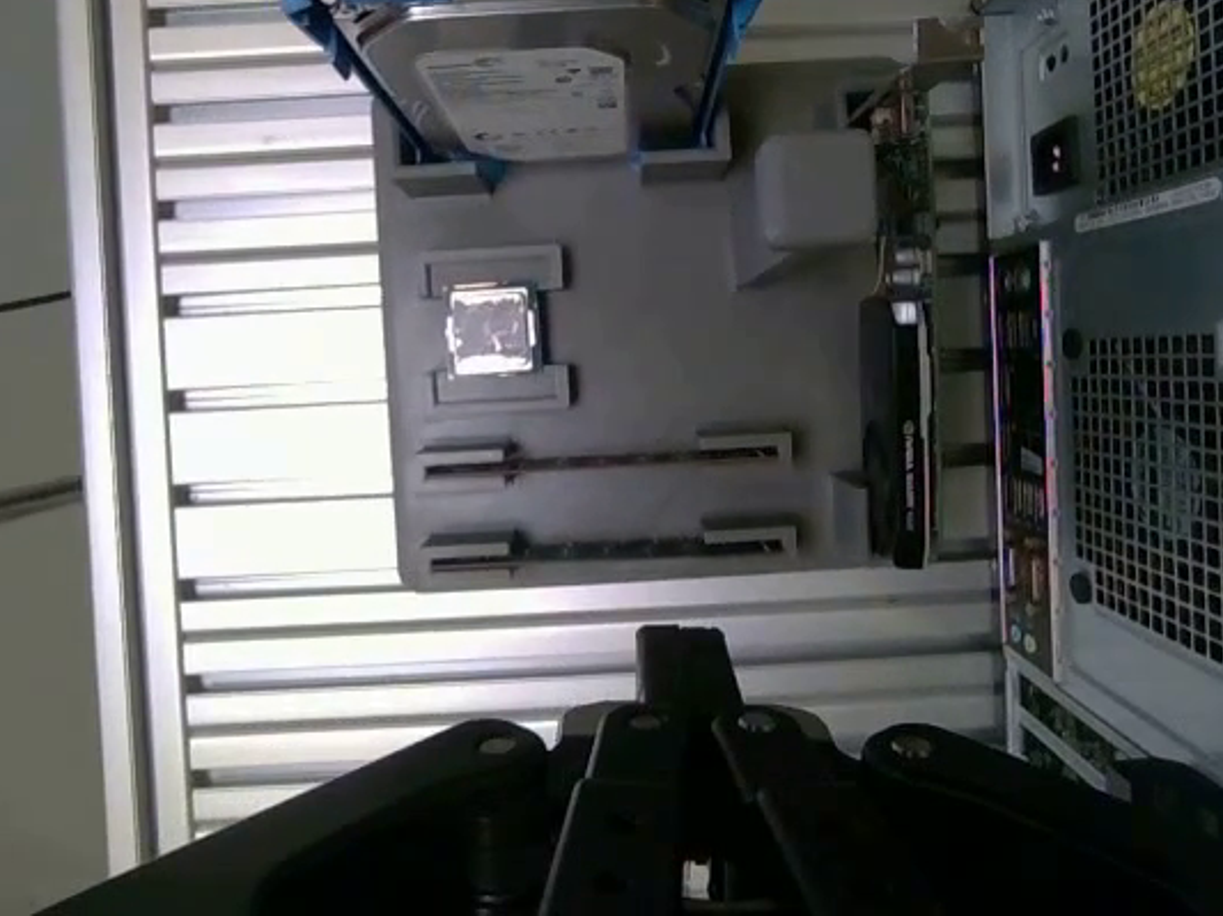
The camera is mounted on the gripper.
For the silver processor chip at (492, 317), the width is 35 mm.
The depth of the silver processor chip at (492, 317) is 353 mm.
